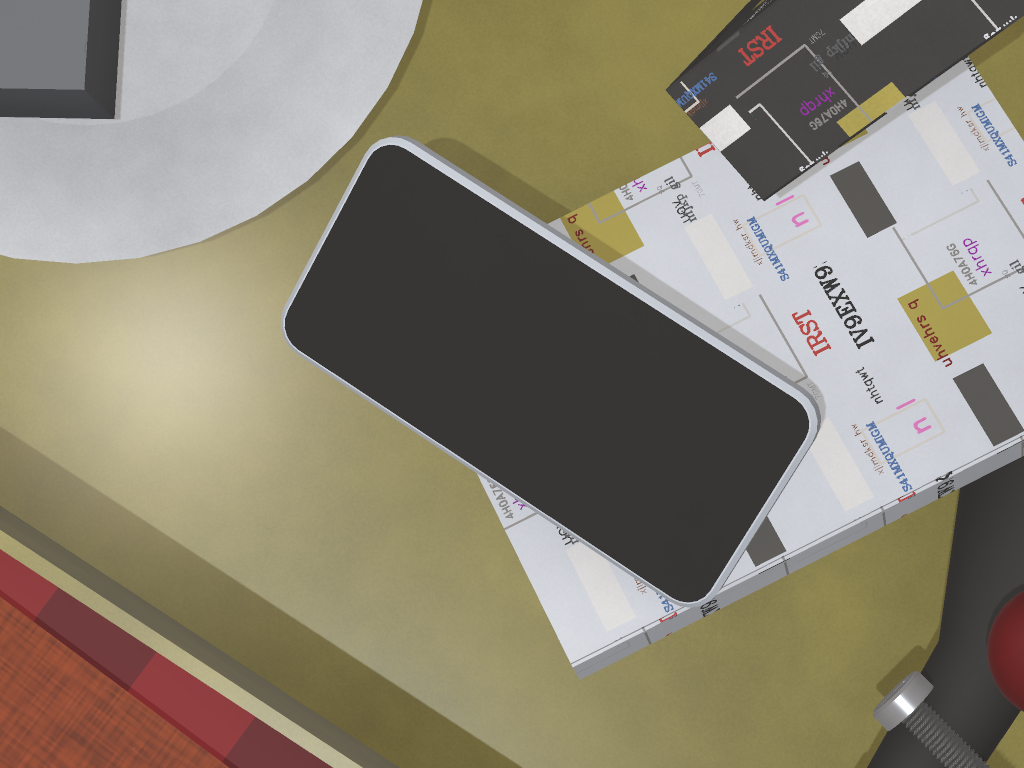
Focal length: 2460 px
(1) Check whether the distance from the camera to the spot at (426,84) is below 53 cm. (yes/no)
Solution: No
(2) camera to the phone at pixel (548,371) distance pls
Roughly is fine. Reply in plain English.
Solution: The picture puts the phone at pixel (548,371) at a depth of 70 cm.
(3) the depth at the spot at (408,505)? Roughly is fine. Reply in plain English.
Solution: The camera sees the spot at (408,505) at a depth of 79 cm.
